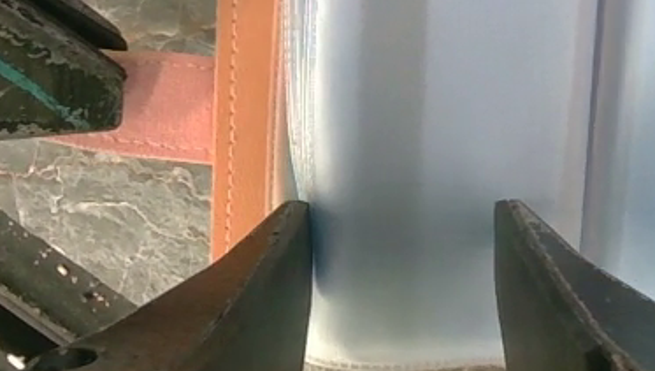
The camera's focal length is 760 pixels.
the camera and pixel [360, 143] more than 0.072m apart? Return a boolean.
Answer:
True
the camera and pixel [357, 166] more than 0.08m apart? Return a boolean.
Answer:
True
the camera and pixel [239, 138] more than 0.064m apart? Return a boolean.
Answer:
True
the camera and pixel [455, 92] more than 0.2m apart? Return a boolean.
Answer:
False
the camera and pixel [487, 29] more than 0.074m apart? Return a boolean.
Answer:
True
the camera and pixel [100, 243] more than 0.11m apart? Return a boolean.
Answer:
True
